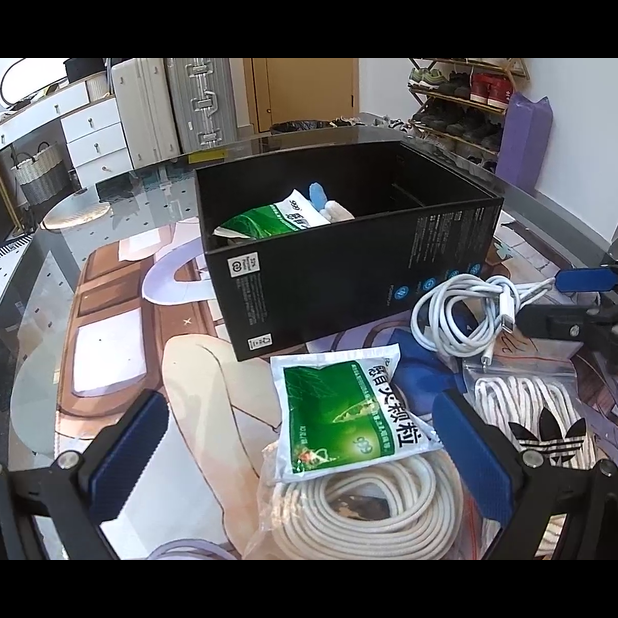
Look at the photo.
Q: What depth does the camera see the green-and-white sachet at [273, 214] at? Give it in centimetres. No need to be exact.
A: 19
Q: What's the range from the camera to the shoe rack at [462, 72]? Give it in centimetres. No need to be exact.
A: 117
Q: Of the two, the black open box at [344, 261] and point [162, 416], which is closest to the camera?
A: point [162, 416]
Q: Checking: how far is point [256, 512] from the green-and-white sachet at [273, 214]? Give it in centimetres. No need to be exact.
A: 17
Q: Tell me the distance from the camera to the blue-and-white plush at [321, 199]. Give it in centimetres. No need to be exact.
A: 23
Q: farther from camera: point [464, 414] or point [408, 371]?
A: point [408, 371]
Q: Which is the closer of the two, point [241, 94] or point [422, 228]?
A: point [422, 228]
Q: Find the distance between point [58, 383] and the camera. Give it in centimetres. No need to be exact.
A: 16
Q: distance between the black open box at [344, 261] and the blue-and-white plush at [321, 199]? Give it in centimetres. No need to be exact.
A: 10
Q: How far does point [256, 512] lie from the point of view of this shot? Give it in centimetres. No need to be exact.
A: 12
